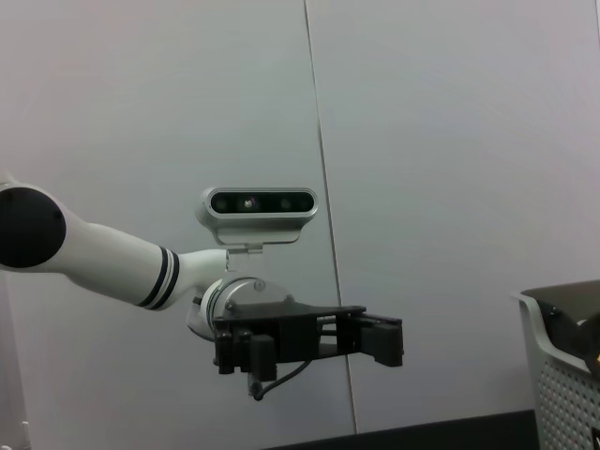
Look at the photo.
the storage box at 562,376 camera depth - 44.2 centimetres
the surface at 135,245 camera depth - 46.1 centimetres
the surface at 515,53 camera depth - 76.4 centimetres
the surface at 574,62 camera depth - 77.0 centimetres
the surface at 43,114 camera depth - 71.0 centimetres
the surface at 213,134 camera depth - 73.2 centimetres
